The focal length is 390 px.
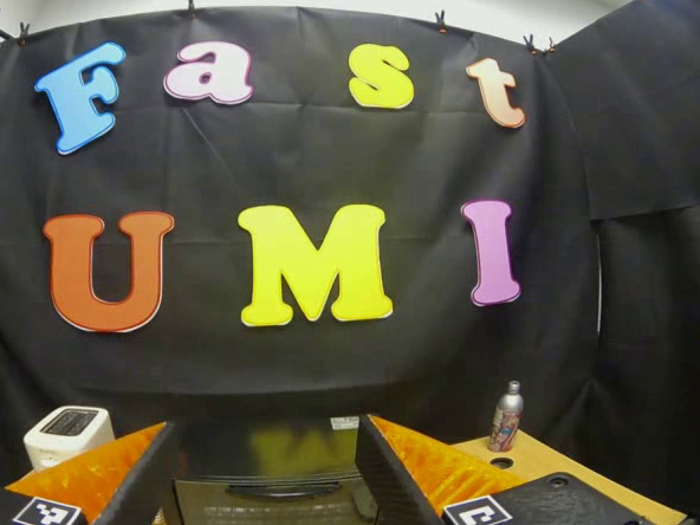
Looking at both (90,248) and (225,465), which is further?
(90,248)

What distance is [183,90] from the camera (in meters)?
0.758

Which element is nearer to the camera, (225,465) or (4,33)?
(225,465)

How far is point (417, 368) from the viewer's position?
80.7cm

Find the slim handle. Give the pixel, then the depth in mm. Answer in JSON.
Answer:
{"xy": [270, 492], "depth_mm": 335}

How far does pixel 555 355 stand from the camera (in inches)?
34.94

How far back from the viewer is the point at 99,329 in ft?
2.094

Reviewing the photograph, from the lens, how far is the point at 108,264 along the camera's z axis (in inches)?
26.42

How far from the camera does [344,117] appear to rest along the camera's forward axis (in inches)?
33.69

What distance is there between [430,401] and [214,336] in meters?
0.515

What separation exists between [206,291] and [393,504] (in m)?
0.699

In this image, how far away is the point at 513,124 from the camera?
0.968 m

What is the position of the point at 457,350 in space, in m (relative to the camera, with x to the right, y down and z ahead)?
(0.256, 0.229, 0.839)

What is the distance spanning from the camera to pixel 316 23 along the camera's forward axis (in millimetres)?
867

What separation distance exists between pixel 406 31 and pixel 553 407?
1.293 meters

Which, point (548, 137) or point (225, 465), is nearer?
point (225, 465)

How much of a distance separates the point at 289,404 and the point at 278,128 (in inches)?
27.27

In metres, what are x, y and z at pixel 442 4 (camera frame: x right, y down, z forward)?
(0.384, -1.002, 0.996)
